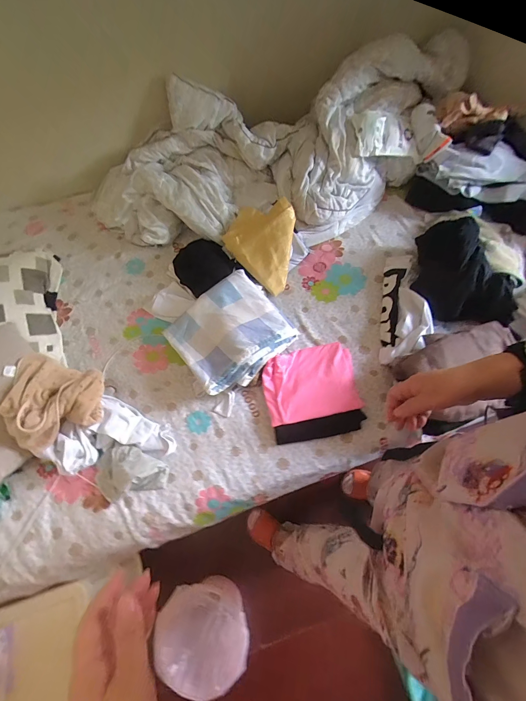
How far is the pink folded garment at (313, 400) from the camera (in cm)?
85.3
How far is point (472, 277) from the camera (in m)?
0.835
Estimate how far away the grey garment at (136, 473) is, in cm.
78.6
